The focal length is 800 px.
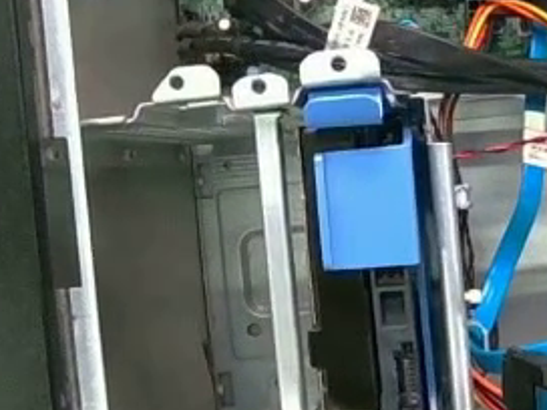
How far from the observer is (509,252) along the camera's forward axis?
10.03 inches

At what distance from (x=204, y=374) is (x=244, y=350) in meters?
0.02

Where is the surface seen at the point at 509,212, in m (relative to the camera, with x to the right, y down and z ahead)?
(0.098, 0.003, 0.321)

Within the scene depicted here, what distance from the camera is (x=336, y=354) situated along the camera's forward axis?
0.18 m

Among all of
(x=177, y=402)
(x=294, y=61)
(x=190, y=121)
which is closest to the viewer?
(x=190, y=121)

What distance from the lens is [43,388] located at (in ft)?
0.57

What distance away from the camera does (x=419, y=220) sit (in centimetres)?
17.6

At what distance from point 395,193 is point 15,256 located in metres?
0.08

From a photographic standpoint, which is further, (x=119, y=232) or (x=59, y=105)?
(x=119, y=232)

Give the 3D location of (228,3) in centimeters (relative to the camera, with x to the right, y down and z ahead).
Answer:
(-1.5, -7.1, 28.3)

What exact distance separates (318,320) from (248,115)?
52 mm

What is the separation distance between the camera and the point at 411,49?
0.793 ft

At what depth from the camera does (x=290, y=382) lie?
18.2cm

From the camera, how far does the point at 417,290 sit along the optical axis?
0.18m

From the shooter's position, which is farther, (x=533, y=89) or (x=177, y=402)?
(x=177, y=402)

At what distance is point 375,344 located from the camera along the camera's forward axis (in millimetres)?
180

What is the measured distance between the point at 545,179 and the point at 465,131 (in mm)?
39

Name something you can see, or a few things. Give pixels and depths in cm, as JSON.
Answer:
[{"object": "disk", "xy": [358, 208], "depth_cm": 17.4}]
